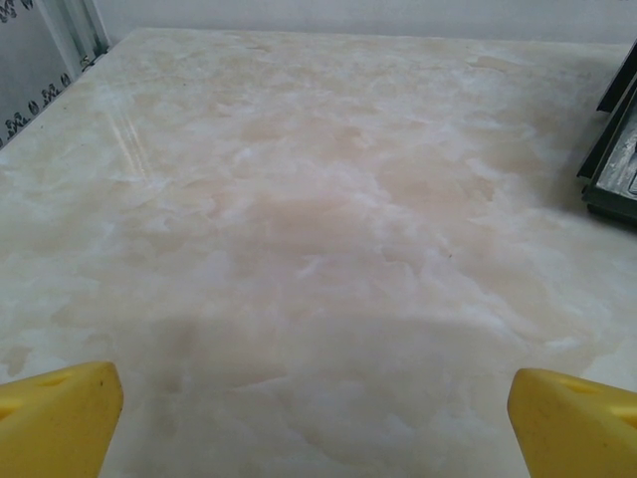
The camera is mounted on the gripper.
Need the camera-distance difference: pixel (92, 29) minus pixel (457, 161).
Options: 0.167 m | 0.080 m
0.167 m
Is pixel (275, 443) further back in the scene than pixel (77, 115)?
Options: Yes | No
No
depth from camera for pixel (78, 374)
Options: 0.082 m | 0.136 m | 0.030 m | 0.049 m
0.082 m
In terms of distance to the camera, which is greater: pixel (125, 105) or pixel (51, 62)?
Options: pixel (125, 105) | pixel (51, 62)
pixel (51, 62)
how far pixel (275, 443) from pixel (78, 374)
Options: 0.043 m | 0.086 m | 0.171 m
0.086 m
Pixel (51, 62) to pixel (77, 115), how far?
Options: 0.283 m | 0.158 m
0.158 m
